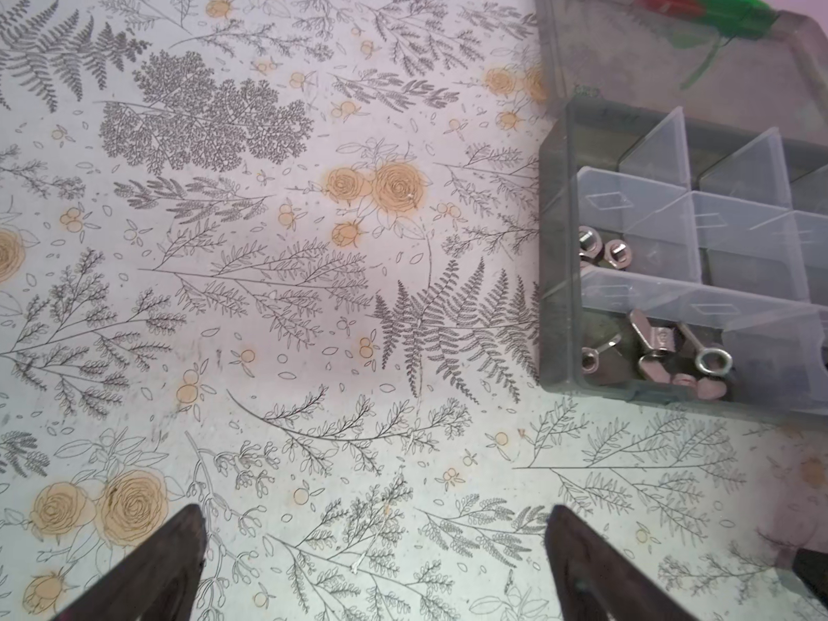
How much farther forward along the approach axis is the silver nut @ 617,254 than the fingertips, in inches? Digits only.
Answer:
7.9
What's the depth to the grey organiser @ 745,217, in inches? Digits only.
Answer:
9.5
how far left-right is the grey organiser @ 745,217 relative to the hand
Report lengths in inches. Digits only. Use signs: + is right.
Answer:
+10.1
is the silver nut @ 617,254 left of the jaws
Answer:
no
